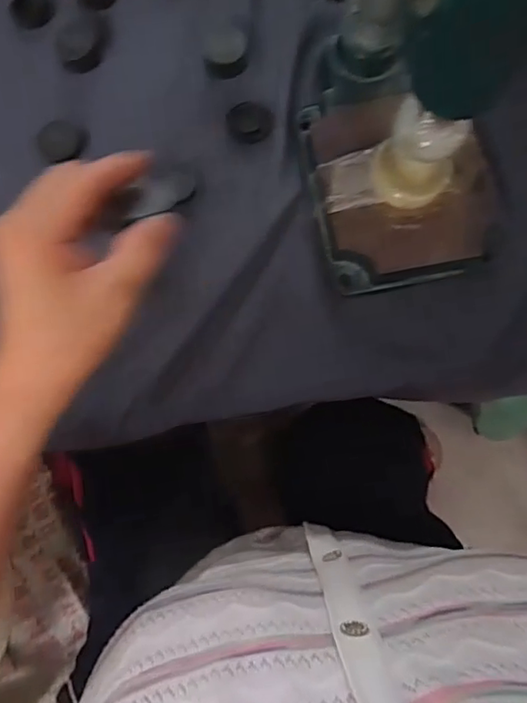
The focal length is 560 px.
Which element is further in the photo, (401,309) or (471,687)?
(401,309)

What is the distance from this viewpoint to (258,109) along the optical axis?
41.9 centimetres

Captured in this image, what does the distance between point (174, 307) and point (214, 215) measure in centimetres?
7.5

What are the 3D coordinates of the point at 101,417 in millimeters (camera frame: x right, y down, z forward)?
(-106, 42, 361)

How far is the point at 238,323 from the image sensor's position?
380 mm

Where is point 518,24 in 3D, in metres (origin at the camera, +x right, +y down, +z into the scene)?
(0.112, -0.146, 0.255)

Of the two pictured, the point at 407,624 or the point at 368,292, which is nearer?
the point at 407,624

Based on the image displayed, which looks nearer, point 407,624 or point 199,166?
point 407,624

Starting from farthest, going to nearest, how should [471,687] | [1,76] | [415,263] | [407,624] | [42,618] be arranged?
1. [42,618]
2. [1,76]
3. [415,263]
4. [407,624]
5. [471,687]

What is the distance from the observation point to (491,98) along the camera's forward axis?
28.0cm

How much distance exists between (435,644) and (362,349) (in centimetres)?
19.0

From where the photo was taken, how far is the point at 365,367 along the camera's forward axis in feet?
1.290

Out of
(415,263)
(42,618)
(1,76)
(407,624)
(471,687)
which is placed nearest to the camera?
(471,687)

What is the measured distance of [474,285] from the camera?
392 mm

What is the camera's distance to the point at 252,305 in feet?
1.255

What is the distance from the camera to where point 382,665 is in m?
0.238

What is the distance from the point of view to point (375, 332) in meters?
0.393

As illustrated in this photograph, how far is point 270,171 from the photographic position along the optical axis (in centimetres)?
40.6

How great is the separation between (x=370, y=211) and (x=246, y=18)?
20.0 cm

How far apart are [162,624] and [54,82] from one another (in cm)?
38.9

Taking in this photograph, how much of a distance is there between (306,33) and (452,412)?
1.967ft

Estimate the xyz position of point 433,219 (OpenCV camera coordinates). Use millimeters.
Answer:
(109, -87, 377)

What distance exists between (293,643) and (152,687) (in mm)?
64
